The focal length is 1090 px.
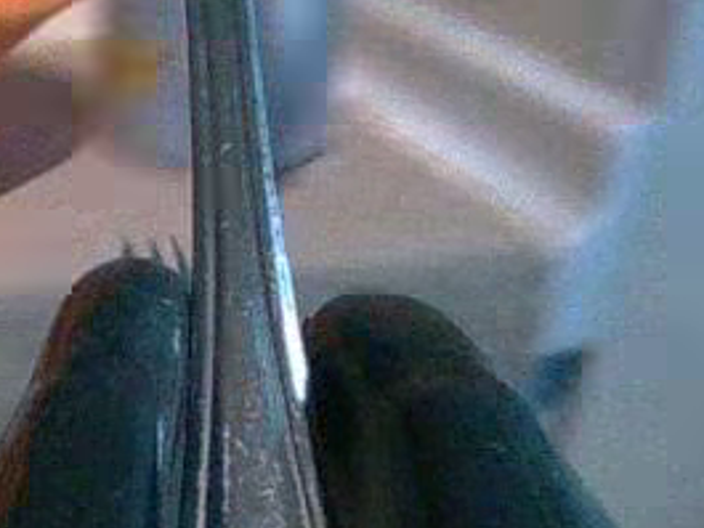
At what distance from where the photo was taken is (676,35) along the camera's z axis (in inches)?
11.31

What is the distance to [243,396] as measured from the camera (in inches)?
3.27

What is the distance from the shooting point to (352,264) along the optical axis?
28.4 centimetres

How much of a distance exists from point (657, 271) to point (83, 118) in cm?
18.0

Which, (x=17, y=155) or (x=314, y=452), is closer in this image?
(x=314, y=452)

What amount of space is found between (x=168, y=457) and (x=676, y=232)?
26.7 centimetres

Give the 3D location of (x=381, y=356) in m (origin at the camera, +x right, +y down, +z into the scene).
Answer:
(0.002, 0.007, 0.080)

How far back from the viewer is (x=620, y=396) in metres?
0.343

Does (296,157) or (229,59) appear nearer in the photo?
(229,59)

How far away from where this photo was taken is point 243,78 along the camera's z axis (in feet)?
0.362

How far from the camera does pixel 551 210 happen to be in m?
0.319

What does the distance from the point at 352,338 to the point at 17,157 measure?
0.832 ft

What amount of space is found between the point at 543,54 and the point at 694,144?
0.171 feet

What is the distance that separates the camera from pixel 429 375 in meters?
0.077

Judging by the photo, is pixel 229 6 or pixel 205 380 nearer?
pixel 205 380

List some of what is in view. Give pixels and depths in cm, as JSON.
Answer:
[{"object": "fork", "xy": [213, 282], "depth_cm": 9.2}]

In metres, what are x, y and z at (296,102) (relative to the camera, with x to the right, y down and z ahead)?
(-0.017, -0.047, 0.317)

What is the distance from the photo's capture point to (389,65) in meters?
0.398
